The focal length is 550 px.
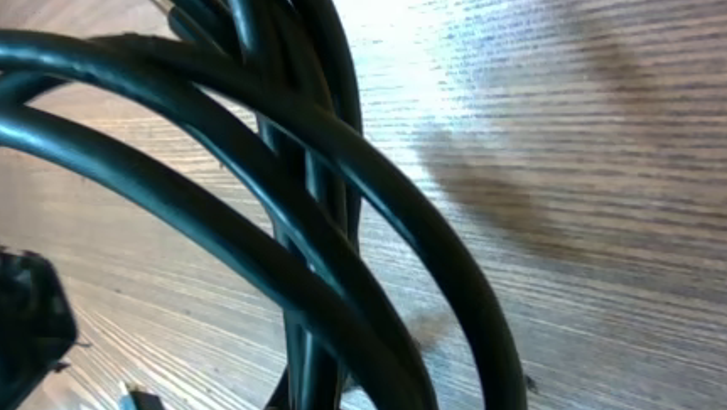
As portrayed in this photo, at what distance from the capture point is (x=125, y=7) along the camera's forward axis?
32.0 cm

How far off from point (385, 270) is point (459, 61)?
0.08 m

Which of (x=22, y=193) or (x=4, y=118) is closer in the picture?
(x=4, y=118)

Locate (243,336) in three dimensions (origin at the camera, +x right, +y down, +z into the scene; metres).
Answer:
(-0.065, 0.071, 0.286)

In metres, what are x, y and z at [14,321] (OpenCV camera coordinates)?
(-0.049, 0.016, 0.071)

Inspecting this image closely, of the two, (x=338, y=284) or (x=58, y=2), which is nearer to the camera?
(x=338, y=284)

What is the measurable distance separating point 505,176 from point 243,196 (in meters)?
0.14

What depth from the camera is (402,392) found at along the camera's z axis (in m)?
0.08

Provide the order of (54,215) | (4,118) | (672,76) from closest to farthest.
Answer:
(4,118) < (672,76) < (54,215)

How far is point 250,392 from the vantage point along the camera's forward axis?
29.0 centimetres

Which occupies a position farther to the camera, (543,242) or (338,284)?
(543,242)

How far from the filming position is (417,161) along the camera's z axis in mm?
196

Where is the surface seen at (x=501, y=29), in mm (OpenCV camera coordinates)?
(40, -52, 169)

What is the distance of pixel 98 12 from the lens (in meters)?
0.35

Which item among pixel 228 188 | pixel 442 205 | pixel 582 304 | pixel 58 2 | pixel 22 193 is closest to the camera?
pixel 582 304

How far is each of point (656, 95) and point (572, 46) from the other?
0.084ft

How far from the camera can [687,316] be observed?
14.7cm

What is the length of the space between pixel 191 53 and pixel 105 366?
1.442ft

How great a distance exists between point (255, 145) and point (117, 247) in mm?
351

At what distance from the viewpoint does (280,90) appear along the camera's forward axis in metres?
0.08

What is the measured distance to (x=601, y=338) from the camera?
6.37 inches

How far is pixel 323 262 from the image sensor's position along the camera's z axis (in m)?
0.08

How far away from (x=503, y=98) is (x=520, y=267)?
0.05 metres
